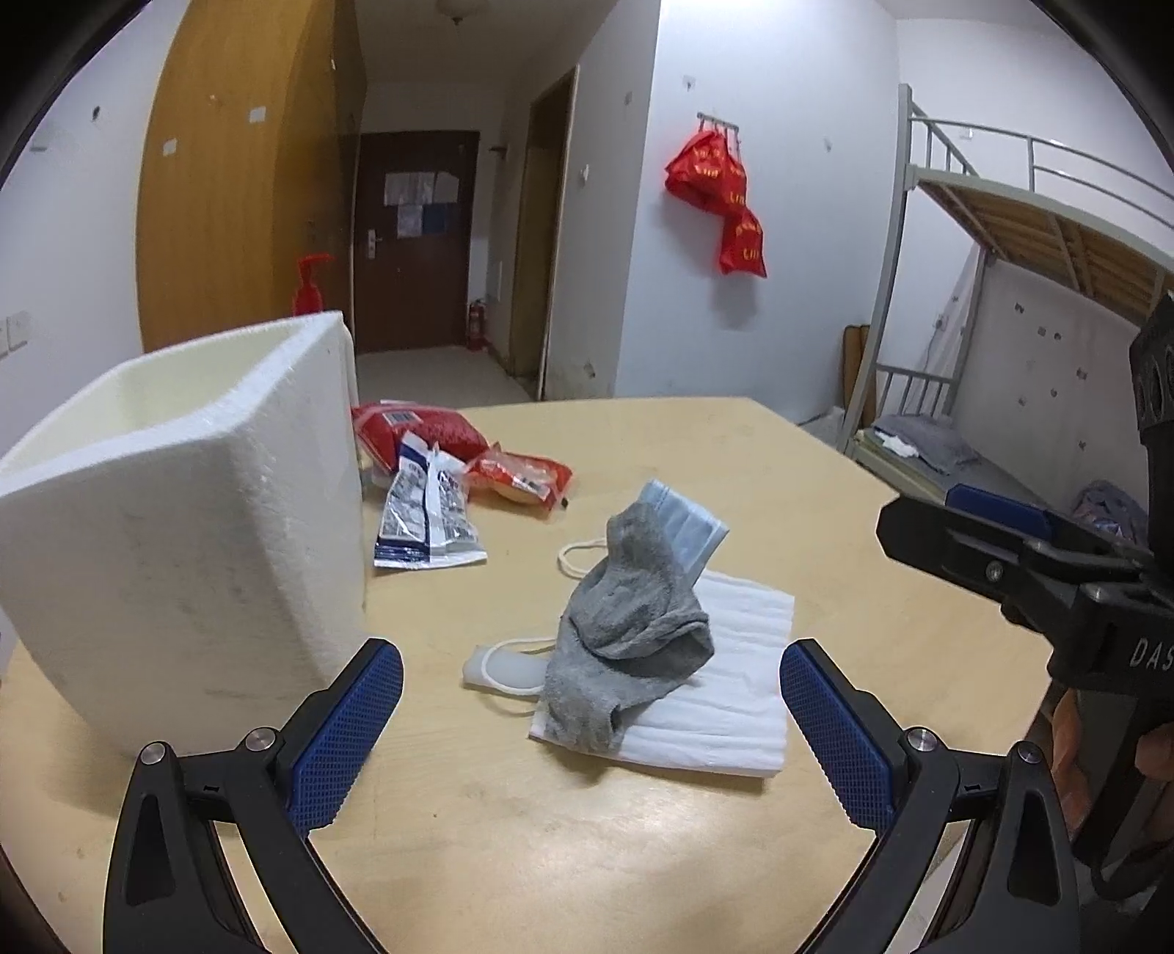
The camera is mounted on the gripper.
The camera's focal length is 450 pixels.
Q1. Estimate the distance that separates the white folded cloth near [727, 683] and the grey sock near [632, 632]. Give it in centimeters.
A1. About 6.2 centimeters

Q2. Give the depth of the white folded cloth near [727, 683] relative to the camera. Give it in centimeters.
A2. About 21.7 centimeters

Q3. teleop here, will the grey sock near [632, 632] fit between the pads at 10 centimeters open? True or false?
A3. True

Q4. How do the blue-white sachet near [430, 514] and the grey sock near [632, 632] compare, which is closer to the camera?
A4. The grey sock

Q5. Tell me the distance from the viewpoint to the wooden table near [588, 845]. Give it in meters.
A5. About 0.149 meters

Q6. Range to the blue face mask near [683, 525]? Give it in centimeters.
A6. About 23.0 centimeters

